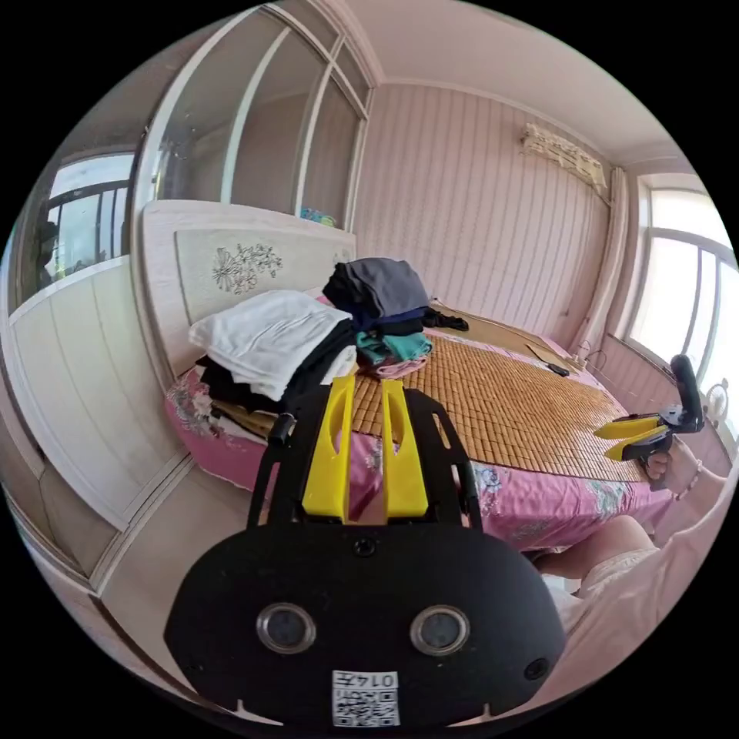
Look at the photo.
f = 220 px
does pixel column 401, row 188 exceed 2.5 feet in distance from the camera yes
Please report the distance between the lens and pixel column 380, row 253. around 7.3 feet
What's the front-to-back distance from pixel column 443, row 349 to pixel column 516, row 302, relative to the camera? around 2.9 feet
